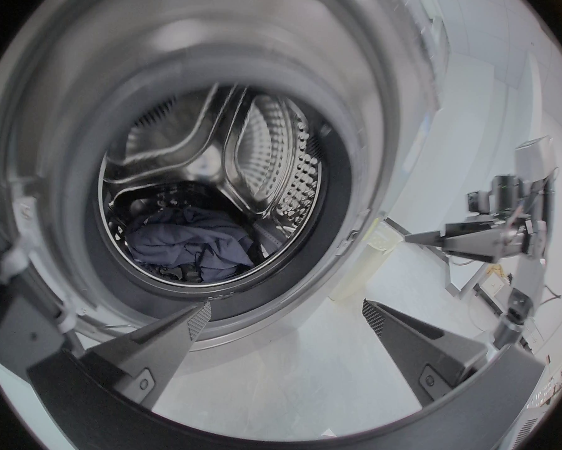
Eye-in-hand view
Q: Tell me how far it is between the point at column 176, row 224 and the point at column 163, row 266. Give it in m.
A: 0.095
Q: Judging from the image, how far is the point at column 350, row 202 from the point at column 364, row 92 (m)?
A: 0.135
Q: Estimate the real-world distance between the point at column 360, row 111 and the point at column 420, row 123. Give it in m.
A: 0.169
Q: Compare the depth of the point at column 360, row 111 and the point at column 420, row 123; which is closer to the camera?
A: point at column 360, row 111
Q: Which has the lower depth value, the point at column 231, row 201 or the point at column 163, row 266?
A: point at column 163, row 266
Q: 0.73 m: is the point at column 176, row 224 farther than that from the camera? Reply YES or NO.
A: NO
Q: From where this photo was taken, how far away is the point at column 350, row 202 (m)?
A: 0.210
Q: Camera-to-point at column 364, row 92 range (m)?
A: 0.114
